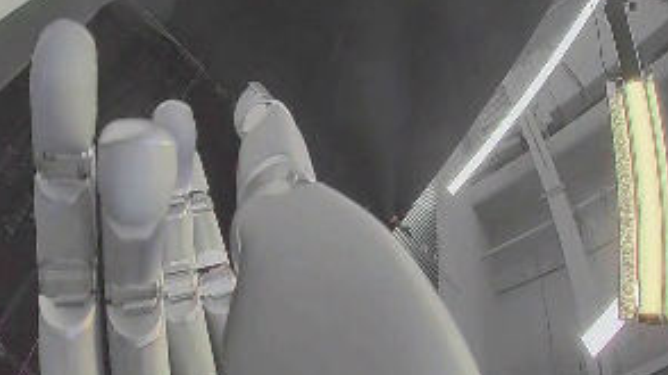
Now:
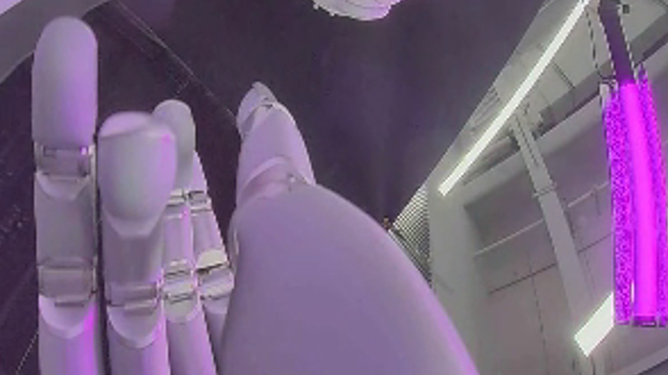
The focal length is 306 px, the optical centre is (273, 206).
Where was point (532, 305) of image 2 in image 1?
[540, 307]
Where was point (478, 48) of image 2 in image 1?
[485, 47]
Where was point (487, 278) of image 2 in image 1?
[495, 279]
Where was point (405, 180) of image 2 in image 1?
[412, 179]
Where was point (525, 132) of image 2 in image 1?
[535, 132]
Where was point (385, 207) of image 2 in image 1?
[392, 207]
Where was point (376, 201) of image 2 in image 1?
[382, 200]
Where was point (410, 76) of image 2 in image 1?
[417, 74]
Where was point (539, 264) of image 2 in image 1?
[548, 266]
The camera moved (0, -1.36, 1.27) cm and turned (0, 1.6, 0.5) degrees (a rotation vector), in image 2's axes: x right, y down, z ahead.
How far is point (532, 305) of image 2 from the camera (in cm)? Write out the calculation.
In image 1: (540, 307)
Lens distortion: too large to triangulate
Depth by eye ≈ 207.8 cm
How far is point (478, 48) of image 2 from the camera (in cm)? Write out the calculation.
In image 1: (485, 47)
Lens distortion: too large to triangulate
Depth by eye ≈ 105.1 cm
